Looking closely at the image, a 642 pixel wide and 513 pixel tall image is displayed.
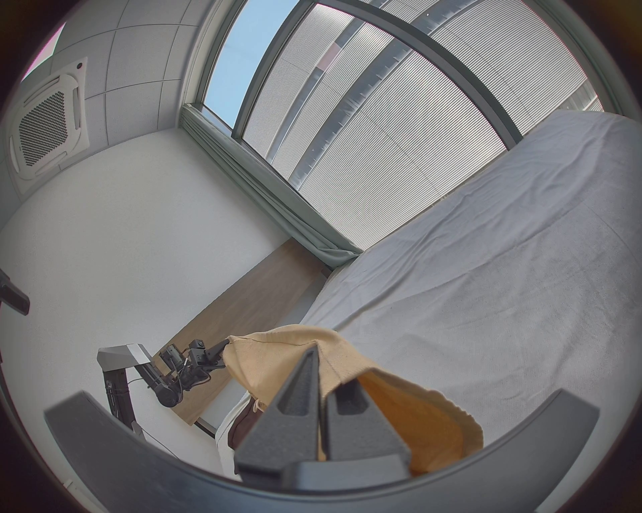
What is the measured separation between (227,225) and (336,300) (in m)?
1.04

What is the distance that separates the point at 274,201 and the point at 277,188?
10.6cm

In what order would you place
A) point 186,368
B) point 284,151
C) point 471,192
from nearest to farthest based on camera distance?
point 186,368 → point 471,192 → point 284,151

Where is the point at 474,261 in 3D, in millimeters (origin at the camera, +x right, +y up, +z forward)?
(392, -12, 352)

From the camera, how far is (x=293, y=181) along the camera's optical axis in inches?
52.96

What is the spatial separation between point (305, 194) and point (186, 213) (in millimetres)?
968

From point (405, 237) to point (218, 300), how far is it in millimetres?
1146

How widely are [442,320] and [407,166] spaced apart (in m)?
0.97

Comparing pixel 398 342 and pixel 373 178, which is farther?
pixel 373 178

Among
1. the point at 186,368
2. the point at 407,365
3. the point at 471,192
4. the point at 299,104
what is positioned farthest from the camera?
the point at 299,104

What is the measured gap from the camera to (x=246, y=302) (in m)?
1.04

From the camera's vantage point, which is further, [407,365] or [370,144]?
[370,144]

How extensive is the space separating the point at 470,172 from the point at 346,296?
103.5 centimetres

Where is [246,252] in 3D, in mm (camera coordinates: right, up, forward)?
(-570, 29, 1276)

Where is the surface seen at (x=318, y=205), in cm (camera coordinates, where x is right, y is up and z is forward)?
(-2.2, 41.0, 135.0)

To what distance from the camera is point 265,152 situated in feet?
4.36

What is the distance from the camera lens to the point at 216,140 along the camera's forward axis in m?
1.29

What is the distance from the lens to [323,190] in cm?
126.7

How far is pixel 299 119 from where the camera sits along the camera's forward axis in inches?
41.86

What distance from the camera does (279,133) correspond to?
118.6cm

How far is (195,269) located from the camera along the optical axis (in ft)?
3.27

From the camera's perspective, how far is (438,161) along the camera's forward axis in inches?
32.60

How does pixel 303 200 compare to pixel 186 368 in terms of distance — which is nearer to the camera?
pixel 186 368
